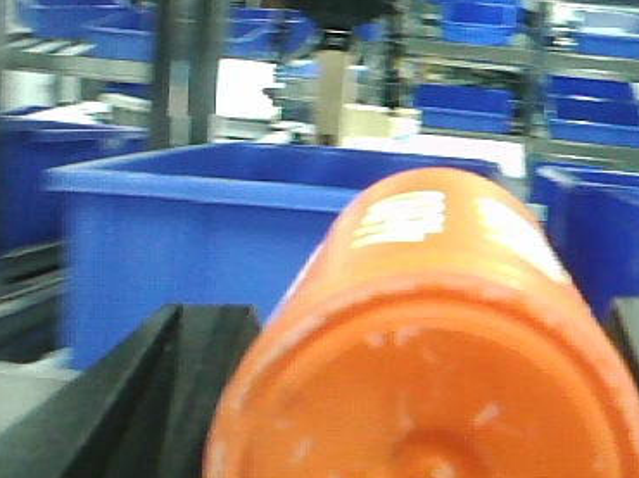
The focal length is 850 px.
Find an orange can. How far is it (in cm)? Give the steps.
Position in the image: (434, 430)
Opposite edges: (239, 366), (627, 366)
Size in the image = 627 − 239 = 388 px
True size ≈ 3.9 cm
Depth = focal length × true size ÷ size in the image = 850 × 3.9 ÷ 388 = 8.5 cm
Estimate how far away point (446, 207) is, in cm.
12.5
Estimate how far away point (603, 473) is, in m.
0.081
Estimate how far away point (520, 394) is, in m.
0.083
